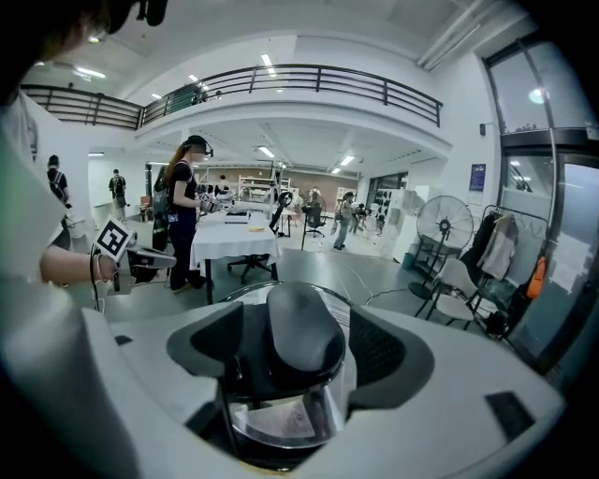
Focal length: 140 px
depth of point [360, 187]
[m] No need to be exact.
5.2 m

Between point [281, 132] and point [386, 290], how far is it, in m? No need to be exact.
4.1 m

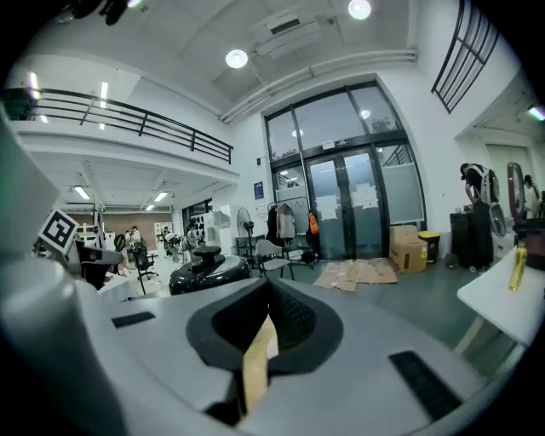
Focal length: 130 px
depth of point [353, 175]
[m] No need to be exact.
2.5 m

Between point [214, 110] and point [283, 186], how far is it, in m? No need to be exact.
3.4 m

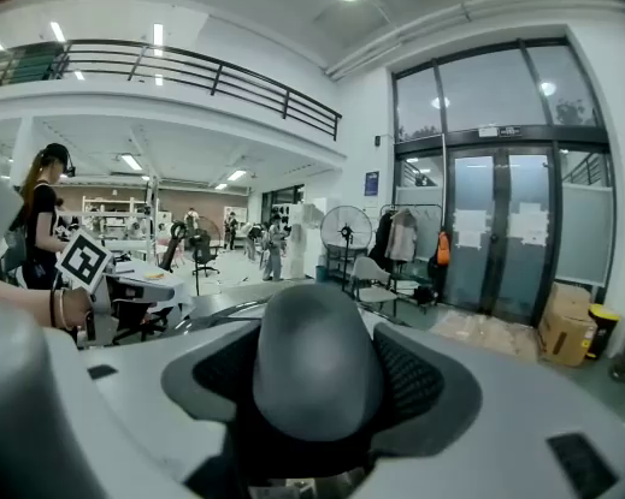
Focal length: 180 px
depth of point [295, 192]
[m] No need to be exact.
5.5 m

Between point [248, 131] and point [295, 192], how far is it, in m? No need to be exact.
3.2 m

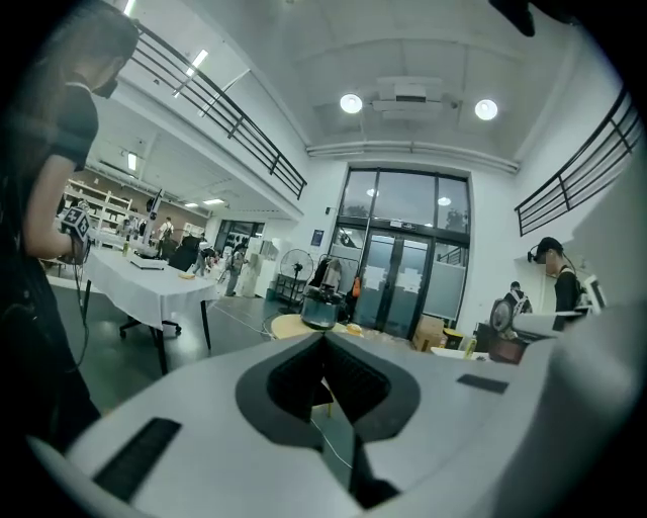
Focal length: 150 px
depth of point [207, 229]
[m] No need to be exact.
5.9 m

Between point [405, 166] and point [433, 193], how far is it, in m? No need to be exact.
1.1 m

